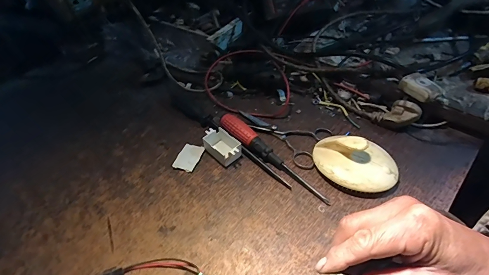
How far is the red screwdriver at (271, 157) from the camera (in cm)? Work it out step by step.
Edges: (221, 116), (330, 204)
Physical span across the view ≈ 16.5 cm
Span in pixels = √((330 − 221)² + (204 − 116)²) = 140 px
Focal length ≈ 300 px
Depth = focal length × physical span ÷ span in pixels = 300 × 16.5 ÷ 140 = 35.4 cm
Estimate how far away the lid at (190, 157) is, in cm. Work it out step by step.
Edges: (172, 166), (204, 148)
Physical span across the view ≈ 4.6 cm
Span in pixels = √((204 − 172)² + (166 − 148)²) = 37 px
Depth = focal length × physical span ÷ span in pixels = 300 × 4.6 ÷ 37 = 37.3 cm
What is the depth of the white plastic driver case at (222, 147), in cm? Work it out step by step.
Edges: (205, 131), (236, 159)
Physical span across the view ≈ 5.2 cm
Span in pixels = √((236 − 205)² + (159 − 131)²) = 42 px
Depth = focal length × physical span ÷ span in pixels = 300 × 5.2 ÷ 42 = 37.1 cm
